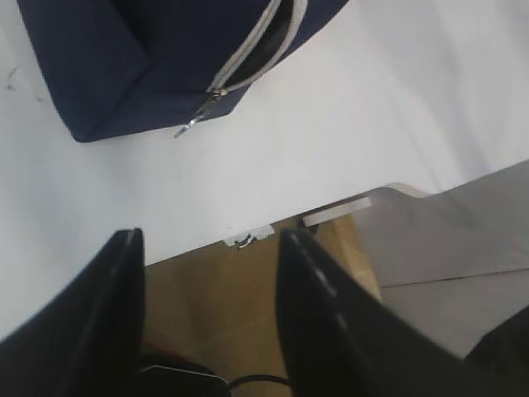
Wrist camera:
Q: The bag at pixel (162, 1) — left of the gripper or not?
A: Yes
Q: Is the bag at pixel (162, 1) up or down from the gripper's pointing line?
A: Up
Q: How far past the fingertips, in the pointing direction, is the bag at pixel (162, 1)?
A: 18.1 cm
